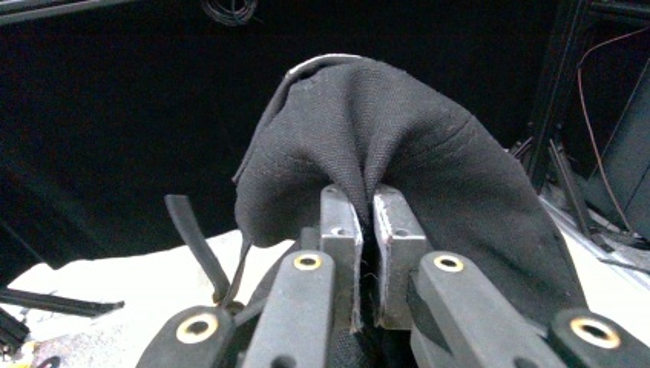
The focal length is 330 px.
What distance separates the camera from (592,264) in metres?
0.428

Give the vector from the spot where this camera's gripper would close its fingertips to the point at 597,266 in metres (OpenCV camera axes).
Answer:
(0.341, 0.099, 0.312)

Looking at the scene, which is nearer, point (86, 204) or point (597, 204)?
point (86, 204)

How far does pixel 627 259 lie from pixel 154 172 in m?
1.672

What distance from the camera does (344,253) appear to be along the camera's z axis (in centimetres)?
8.0

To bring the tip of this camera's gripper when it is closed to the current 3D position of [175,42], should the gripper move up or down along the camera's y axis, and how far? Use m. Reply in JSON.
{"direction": "up", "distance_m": 0.377}

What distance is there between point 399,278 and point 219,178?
111.7cm

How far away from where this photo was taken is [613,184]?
3.987ft

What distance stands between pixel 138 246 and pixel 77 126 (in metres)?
0.487

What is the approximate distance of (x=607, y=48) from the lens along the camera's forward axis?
3.542 feet

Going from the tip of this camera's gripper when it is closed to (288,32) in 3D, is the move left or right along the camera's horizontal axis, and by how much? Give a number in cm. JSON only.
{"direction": "left", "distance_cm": 10.7}

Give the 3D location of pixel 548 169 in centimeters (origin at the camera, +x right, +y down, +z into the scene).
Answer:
(95.4, -6.1, 141.2)

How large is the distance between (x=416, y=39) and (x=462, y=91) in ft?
0.944

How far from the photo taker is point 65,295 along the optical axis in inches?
48.57

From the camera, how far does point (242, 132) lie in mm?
1060

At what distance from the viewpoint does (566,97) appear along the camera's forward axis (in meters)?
1.224

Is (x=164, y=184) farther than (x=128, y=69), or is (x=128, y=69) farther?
(x=164, y=184)

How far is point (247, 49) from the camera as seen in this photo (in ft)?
3.018

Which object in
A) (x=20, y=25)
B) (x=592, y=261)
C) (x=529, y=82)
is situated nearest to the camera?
(x=592, y=261)

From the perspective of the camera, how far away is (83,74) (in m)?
0.859

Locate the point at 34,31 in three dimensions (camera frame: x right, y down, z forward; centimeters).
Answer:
(-68.5, -36.0, 78.4)

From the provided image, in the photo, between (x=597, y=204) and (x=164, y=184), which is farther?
(x=597, y=204)

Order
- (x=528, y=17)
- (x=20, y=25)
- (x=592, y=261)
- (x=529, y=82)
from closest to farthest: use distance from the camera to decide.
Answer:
1. (x=592, y=261)
2. (x=20, y=25)
3. (x=528, y=17)
4. (x=529, y=82)

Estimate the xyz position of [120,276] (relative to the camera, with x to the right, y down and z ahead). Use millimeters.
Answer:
(-804, 367, 1304)

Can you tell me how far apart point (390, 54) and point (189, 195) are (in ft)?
2.658

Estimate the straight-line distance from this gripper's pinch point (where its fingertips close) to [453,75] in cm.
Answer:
118.0

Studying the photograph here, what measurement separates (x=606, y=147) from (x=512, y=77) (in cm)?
42.2
